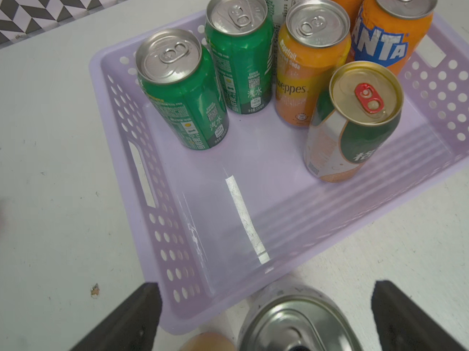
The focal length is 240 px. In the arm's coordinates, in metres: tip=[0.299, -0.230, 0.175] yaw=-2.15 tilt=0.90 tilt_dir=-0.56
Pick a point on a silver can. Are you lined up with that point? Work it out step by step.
Silver can: at (296, 323)
Going straight down, the gripper lands at: (260, 278)
Gap right in the image ≈ 0.018 m
Gap up in the image ≈ -0.015 m
Image right, in the arm's axes = (cos(yaw), sin(yaw)) = (cos(-2.15), sin(-2.15)) = (-0.547, -0.837)
Image up, in the arm's axes = (-sin(yaw), cos(yaw)) = (0.837, -0.547)
Move = gap right × image right + gap up × image up = 0.018 × (-0.547, -0.837) + (-0.015) × (0.837, -0.547) = (-0.022, -0.007) m
New position = tip + move = (0.299, -0.230) + (-0.022, -0.007) = (0.277, -0.237) m
Distance to move = √((-0.022)² + (-0.007)²) = 0.023 m
Lined up (within 0.02 m)? 0.023 ≥ 0.02, so no
